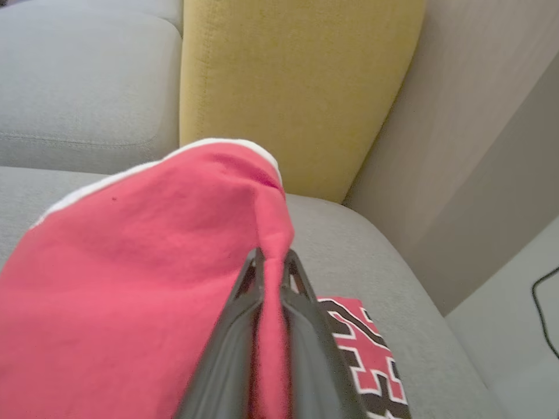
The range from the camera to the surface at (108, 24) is 83.1 cm.
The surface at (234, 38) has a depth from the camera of 35.2 cm.
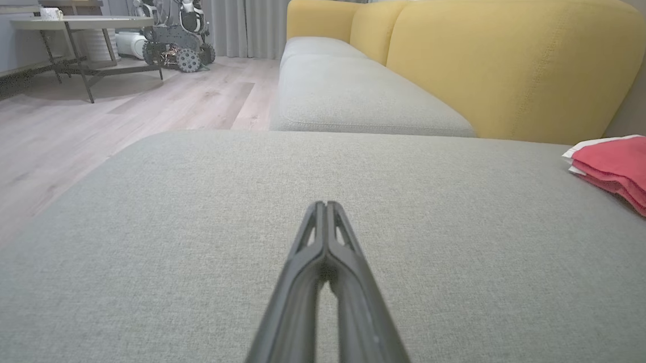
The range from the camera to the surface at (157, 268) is 23.7 cm.
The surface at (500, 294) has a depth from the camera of 23.8 cm.
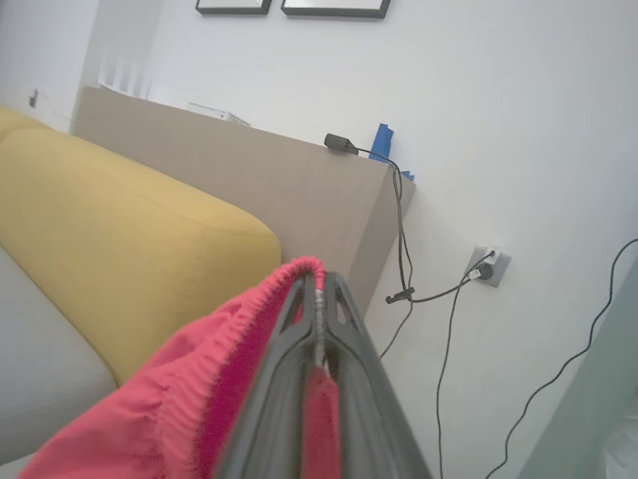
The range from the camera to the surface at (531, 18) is 85.4 cm.
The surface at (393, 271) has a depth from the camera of 96.9 cm.
